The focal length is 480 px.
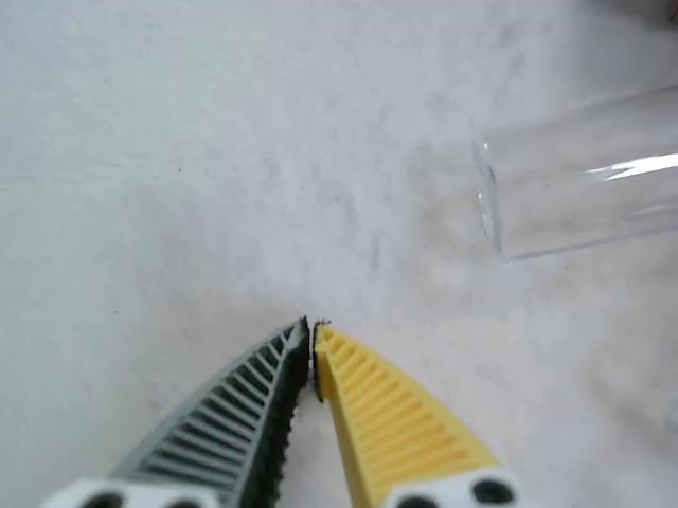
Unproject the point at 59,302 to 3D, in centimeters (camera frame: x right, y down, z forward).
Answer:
(-12.2, 2.0, 20.8)

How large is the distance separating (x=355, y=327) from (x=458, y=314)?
0.116 feet

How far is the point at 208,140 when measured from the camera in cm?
21.2

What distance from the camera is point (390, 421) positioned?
3.80 inches

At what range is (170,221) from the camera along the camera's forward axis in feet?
0.67

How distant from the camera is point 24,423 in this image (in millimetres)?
194

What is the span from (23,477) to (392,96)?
209 mm

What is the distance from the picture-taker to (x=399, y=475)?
0.08m

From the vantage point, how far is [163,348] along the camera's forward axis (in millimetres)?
186

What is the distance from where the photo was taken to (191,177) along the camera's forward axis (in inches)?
8.20

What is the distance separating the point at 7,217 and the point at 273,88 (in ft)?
0.48

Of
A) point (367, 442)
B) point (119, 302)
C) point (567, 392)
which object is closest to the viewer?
point (367, 442)

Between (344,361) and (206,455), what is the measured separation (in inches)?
1.69

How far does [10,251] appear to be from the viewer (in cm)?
22.8

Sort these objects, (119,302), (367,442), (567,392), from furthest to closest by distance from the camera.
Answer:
(119,302) > (567,392) > (367,442)

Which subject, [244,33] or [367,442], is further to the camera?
[244,33]

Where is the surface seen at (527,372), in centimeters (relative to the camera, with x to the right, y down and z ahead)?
(5.7, 3.5, 14.7)

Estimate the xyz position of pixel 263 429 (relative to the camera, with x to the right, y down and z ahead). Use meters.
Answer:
(-0.015, 0.034, 0.093)

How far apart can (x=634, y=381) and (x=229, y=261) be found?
5.62 inches

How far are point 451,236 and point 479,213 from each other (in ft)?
0.04

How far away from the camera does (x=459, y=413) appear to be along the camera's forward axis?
0.489ft

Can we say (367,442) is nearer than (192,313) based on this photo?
Yes

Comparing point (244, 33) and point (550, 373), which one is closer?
point (550, 373)
